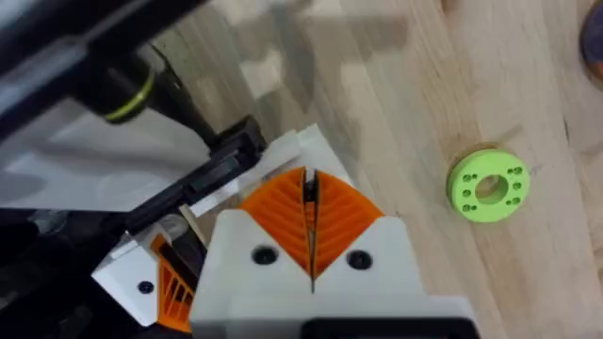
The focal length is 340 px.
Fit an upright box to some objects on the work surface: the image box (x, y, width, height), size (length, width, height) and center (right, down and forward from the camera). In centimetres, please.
lime green ring: [448, 149, 82, 73]; [9.1, 8.6, 2.2]; [21.5, 1.6, 40.4] cm

